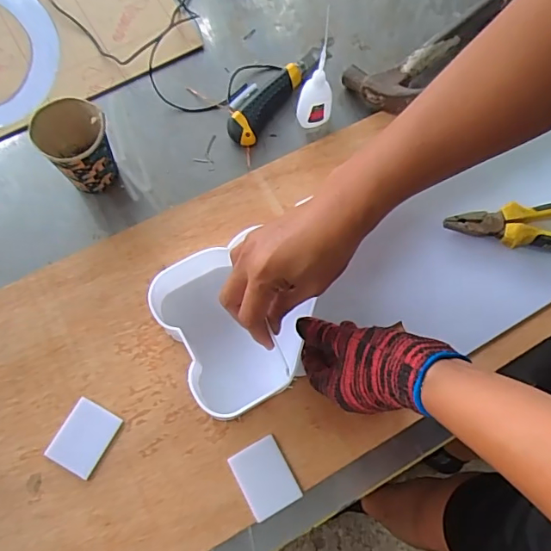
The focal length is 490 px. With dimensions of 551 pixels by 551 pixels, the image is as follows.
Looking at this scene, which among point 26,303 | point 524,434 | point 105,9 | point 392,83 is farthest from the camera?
point 105,9

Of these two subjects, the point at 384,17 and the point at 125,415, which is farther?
the point at 384,17

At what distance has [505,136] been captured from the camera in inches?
14.04

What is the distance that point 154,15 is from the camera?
67.6cm

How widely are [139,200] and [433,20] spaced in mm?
490

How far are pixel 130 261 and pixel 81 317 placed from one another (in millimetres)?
79

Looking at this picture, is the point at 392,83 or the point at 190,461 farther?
the point at 392,83

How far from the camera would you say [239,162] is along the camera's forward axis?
0.610 m

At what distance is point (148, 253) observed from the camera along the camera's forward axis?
1.800 ft

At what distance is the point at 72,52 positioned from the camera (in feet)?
2.124

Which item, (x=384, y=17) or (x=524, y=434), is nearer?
(x=524, y=434)

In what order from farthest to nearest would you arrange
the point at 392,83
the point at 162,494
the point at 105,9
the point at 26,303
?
the point at 105,9 > the point at 392,83 > the point at 26,303 > the point at 162,494

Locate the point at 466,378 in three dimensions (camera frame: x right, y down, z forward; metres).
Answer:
(0.142, 0.076, 0.362)

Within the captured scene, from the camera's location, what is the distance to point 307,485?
18.65 inches

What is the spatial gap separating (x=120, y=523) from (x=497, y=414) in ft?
1.153

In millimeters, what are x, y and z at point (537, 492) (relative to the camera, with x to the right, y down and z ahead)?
(158, 131, 293)

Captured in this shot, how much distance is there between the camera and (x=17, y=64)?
0.648 meters

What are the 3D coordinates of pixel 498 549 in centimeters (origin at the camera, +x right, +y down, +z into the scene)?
(25.1, 30.8, 54.7)

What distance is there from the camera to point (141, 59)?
0.626 m

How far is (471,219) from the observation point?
551mm

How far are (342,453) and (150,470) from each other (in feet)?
0.619

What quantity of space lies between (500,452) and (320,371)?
0.194 m

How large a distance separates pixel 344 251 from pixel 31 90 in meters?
0.496
